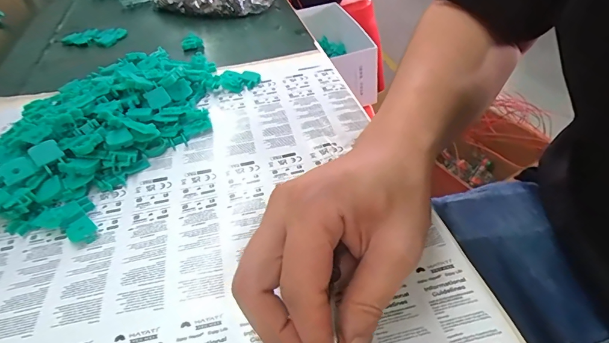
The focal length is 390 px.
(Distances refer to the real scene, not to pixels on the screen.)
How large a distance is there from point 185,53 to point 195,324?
0.37 metres

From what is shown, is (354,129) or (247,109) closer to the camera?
(354,129)

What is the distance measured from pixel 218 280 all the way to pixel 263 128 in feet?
0.52

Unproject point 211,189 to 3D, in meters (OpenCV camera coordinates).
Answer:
(-0.071, 0.014, 0.301)

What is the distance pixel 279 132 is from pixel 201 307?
0.563ft

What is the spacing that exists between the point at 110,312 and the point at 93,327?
0.01m

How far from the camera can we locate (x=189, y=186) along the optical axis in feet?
1.00

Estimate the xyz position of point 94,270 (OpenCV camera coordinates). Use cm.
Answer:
(-13.3, 6.3, 24.8)

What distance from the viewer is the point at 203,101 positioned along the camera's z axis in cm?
39.7

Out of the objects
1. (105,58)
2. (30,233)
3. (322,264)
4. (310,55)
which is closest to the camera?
(322,264)

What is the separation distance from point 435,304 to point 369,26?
113.5 centimetres

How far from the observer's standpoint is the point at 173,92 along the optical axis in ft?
1.22

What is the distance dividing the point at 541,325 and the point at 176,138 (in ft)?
1.09

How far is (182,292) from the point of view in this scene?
0.764 feet

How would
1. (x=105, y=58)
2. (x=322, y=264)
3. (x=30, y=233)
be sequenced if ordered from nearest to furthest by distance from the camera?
1. (x=322, y=264)
2. (x=30, y=233)
3. (x=105, y=58)

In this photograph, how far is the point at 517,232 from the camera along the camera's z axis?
34.0cm

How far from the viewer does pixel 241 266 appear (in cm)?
19.2

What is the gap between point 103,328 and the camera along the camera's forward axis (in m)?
0.22

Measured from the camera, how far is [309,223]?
0.17 meters

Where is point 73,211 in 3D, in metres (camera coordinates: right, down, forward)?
(-0.164, 0.028, 0.278)

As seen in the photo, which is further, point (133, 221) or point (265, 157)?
point (265, 157)

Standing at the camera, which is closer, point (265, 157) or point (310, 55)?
point (265, 157)

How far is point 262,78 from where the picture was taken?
0.42 meters
